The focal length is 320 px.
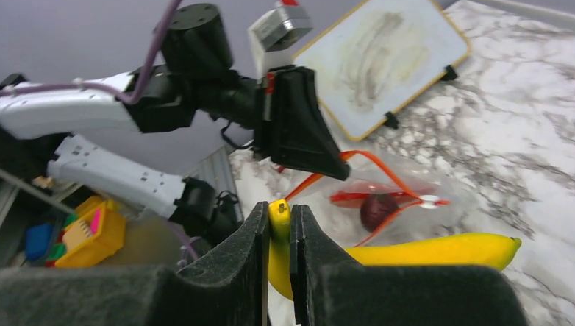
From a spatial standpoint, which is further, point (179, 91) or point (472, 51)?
point (472, 51)

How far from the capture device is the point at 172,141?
2.740ft

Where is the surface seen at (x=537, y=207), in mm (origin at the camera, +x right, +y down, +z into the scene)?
(329, 59, 403)

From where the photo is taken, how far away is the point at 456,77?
59.3 centimetres

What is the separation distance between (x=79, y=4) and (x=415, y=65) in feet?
2.121

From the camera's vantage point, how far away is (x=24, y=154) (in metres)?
0.448

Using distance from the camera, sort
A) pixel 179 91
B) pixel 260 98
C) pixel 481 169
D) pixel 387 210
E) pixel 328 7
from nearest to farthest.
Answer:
pixel 260 98 → pixel 179 91 → pixel 387 210 → pixel 481 169 → pixel 328 7

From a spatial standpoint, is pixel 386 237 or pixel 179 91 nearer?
pixel 179 91

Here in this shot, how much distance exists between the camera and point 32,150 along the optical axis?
45.4 cm

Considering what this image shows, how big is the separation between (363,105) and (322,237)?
1.795ft

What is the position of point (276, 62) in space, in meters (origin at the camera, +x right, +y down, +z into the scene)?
(-0.010, -0.099, 0.319)

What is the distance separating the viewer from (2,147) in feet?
1.429

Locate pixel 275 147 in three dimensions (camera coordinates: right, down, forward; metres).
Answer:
(-0.013, -0.017, 0.349)

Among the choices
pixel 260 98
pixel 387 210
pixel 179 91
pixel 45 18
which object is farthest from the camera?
pixel 45 18

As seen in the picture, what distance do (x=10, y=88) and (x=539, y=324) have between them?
0.693m

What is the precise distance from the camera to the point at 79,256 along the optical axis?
789mm

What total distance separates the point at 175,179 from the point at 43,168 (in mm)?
186

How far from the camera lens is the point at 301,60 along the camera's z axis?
2.044ft

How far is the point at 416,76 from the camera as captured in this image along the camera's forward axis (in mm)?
606

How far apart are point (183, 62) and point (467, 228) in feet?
1.375

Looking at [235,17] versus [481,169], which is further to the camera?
[235,17]

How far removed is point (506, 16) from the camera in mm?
649

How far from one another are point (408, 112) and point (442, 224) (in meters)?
0.254
